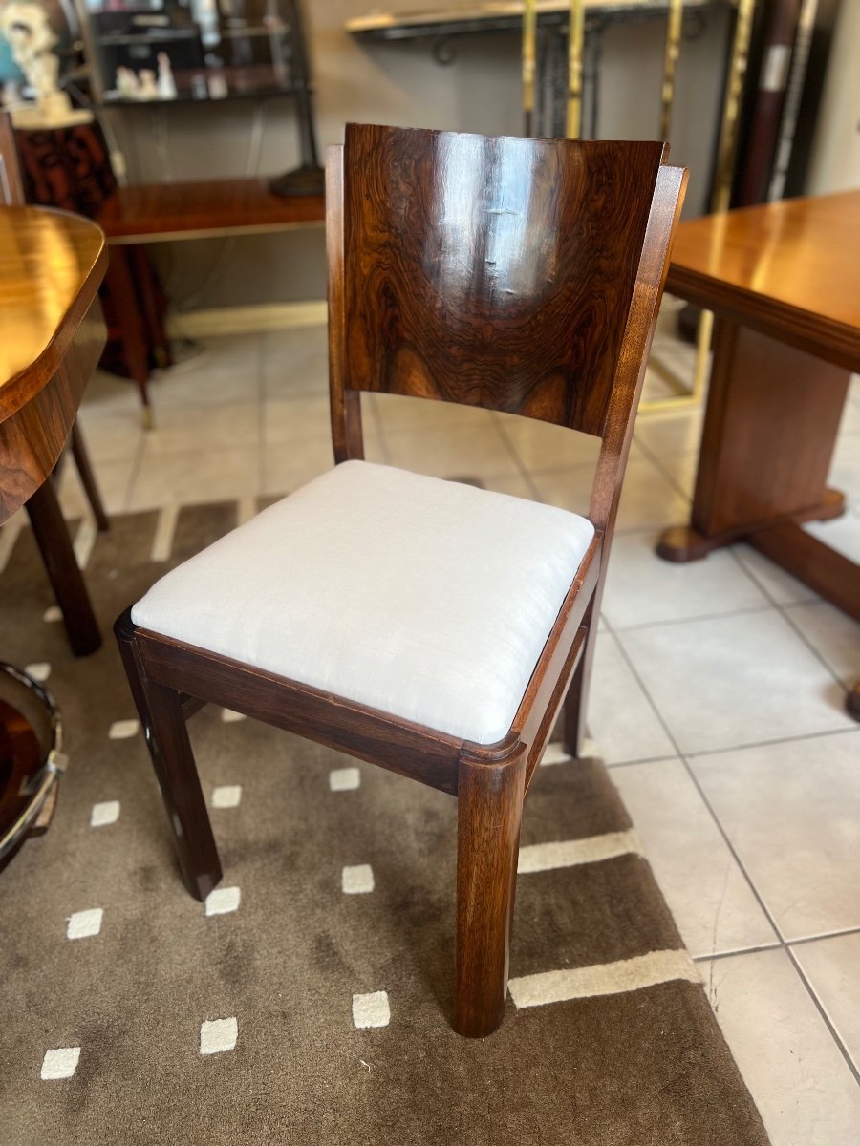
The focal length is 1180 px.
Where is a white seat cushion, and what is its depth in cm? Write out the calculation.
Position in the image: (386, 592)
Edge pixels: (149, 592), (562, 596)
Apparent span = sqrt((562 - 149)^2 + (596 - 592)^2) = 413 px
Real span: about 49.0 cm
Distance = focal length * real span / apparent span = 1180 * 49.0 / 413 = 140.0 cm
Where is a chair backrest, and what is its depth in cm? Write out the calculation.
Position in the image: (495, 275)
Edge pixels: (331, 258), (660, 288)
Apparent span = sqrt((660 - 331)^2 + (288 - 258)^2) = 330 px
Real span: about 43.2 cm
Distance = focal length * real span / apparent span = 1180 * 43.2 / 330 = 154.5 cm
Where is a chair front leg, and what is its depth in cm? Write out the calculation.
Position in the image: (485, 887)
Edge pixels: (476, 1036), (492, 763)
Apparent span = sqrt((492 - 476)^2 + (1036 - 763)^2) = 273 px
Real span: about 31.2 cm
Distance = focal length * real span / apparent span = 1180 * 31.2 / 273 = 134.9 cm
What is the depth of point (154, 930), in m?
1.687
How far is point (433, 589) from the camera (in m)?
1.383
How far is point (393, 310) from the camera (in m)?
1.631
